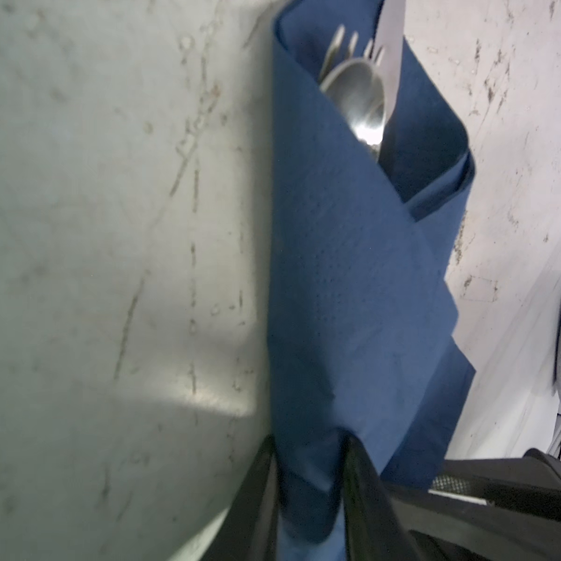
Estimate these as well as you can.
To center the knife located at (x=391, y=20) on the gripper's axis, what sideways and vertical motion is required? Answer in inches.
Shift 0.9 in to the right and 4.3 in up.
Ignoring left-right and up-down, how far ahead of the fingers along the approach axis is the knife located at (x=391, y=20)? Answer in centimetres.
That'd be 5.1 cm.
